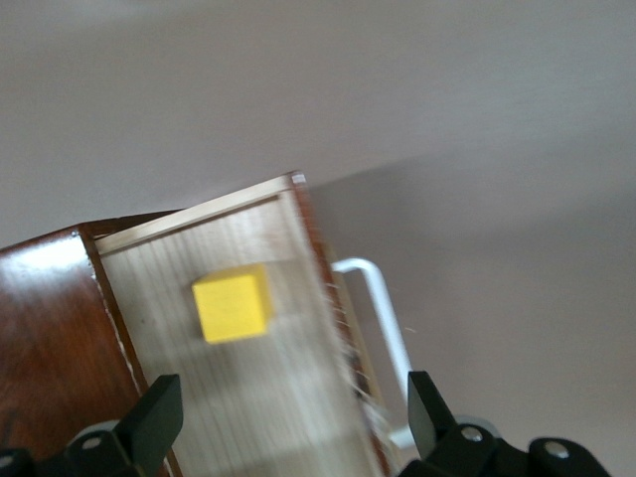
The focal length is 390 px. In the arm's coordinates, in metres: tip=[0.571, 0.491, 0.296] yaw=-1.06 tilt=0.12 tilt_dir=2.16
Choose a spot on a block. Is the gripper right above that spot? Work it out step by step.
Block: at (233, 303)
Spot straight below the gripper: (322, 302)
Error right in the picture ≈ -0.064 m
Error up in the picture ≈ 0.001 m
Picture right, in the arm's axes = (cos(yaw), sin(yaw)) = (cos(-1.06), sin(-1.06)) = (0.489, -0.872)
Picture up, in the arm's axes = (-sin(yaw), cos(yaw)) = (0.872, 0.489)
Move = error right * picture right + error up * picture up = -0.064 * (0.489, -0.872) + 0.001 * (0.872, 0.489) = (-0.030, 0.056) m
Target = tip + move = (0.571, 0.491) + (-0.030, 0.056) = (0.541, 0.547) m
Length of the move = sqrt((-0.030)^2 + 0.056^2) = 0.064 m
Lined up (within 0.02 m)? 0.064 >= 0.02, so no
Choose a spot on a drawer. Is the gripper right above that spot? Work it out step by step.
Drawer: at (248, 398)
Spot straight below the gripper: (322, 302)
Error right in the picture ≈ -0.074 m
Error up in the picture ≈ -0.105 m
Picture right, in the arm's axes = (cos(yaw), sin(yaw)) = (cos(-1.06), sin(-1.06)) = (0.489, -0.872)
Picture up, in the arm's axes = (-sin(yaw), cos(yaw)) = (0.872, 0.489)
Move = error right * picture right + error up * picture up = -0.074 * (0.489, -0.872) + (-0.105) * (0.872, 0.489) = (-0.128, 0.013) m
Target = tip + move = (0.571, 0.491) + (-0.128, 0.013) = (0.443, 0.504) m
Length of the move = sqrt((-0.128)^2 + 0.013^2) = 0.129 m
Lined up (within 0.02 m)? 0.129 >= 0.02, so no
